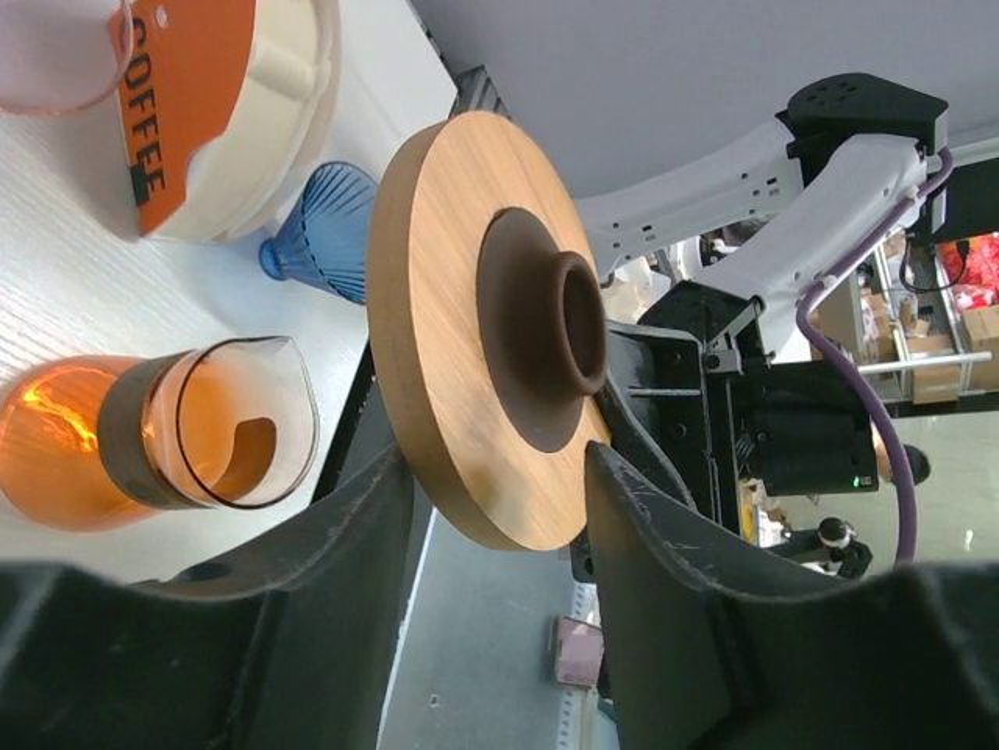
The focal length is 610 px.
Measured from the fingertips, the tan wooden disc is 0.4 inches away.
